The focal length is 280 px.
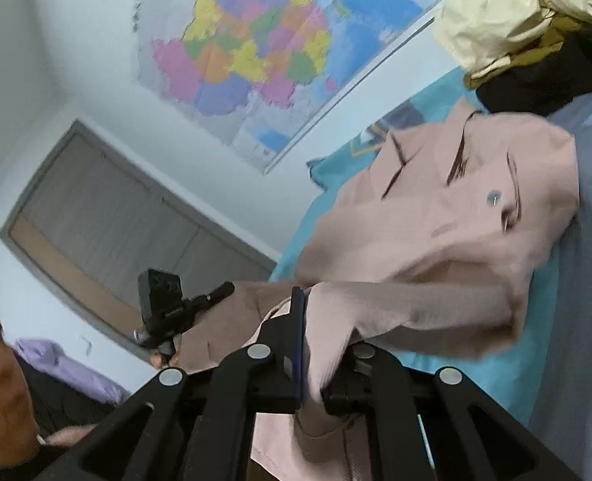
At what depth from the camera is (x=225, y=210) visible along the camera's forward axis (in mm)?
1499

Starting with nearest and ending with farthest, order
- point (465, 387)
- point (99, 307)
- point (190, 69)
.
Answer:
point (465, 387) < point (190, 69) < point (99, 307)

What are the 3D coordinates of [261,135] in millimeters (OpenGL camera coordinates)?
(-102, 308, -797)

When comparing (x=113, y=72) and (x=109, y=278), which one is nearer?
(x=113, y=72)

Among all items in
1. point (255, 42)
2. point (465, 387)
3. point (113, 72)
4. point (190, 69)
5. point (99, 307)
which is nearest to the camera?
point (465, 387)

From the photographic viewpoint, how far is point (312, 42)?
0.454 m

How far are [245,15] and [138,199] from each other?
127.8 cm

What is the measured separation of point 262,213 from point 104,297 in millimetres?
1024

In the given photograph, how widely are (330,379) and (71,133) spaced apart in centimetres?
195.3

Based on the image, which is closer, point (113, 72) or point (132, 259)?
point (113, 72)

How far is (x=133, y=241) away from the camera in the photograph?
1.407 metres

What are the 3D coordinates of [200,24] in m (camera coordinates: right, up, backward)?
(-0.228, 0.499, -0.498)

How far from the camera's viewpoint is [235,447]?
49 millimetres

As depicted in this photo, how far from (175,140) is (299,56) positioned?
2.479 ft

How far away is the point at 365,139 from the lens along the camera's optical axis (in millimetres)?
612

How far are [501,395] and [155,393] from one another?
8.42 inches

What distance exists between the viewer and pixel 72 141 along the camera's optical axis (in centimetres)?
126.1

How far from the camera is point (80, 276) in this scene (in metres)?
1.264

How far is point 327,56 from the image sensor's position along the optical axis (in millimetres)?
470

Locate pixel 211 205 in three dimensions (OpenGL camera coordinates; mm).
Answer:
(-474, 192, -1544)

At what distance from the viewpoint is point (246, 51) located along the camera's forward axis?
1.755 ft

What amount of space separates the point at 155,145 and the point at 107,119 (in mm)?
402

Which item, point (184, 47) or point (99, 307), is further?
point (99, 307)
